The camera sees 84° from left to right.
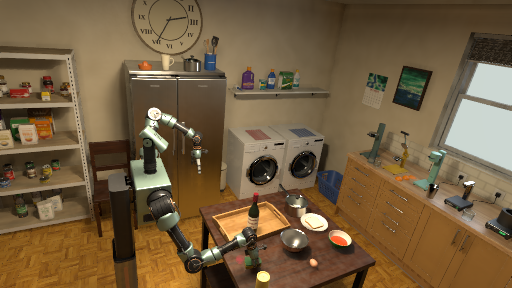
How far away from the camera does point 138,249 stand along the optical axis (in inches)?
112.92

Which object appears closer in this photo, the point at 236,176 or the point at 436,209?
the point at 436,209

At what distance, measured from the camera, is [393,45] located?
3.41m

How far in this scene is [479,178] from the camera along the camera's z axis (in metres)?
2.73

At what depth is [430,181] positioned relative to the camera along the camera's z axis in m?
2.81

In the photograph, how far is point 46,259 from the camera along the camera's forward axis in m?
2.65

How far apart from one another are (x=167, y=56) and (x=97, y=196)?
5.124ft

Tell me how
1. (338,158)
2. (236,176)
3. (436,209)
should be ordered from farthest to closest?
1. (338,158)
2. (236,176)
3. (436,209)

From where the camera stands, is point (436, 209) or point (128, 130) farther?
point (128, 130)

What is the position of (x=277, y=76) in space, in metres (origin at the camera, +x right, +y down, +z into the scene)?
(0.302, -0.948, 3.977)

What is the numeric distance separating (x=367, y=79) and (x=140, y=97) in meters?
2.86

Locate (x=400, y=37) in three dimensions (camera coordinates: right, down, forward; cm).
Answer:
(169.4, -124.8, 332.1)

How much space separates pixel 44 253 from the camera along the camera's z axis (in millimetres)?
2704

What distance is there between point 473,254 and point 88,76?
392.4cm

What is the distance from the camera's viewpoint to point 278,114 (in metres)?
4.25

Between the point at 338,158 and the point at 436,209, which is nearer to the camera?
the point at 436,209

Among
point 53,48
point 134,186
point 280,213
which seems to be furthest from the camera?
point 53,48

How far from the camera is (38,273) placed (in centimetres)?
250.2

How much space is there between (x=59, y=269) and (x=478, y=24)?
14.580 feet

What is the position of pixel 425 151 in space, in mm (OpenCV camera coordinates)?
(1903, 84, 3180)

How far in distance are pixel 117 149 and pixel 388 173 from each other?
9.511ft

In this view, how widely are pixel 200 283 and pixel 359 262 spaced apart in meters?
1.36

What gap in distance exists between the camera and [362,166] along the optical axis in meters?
3.25
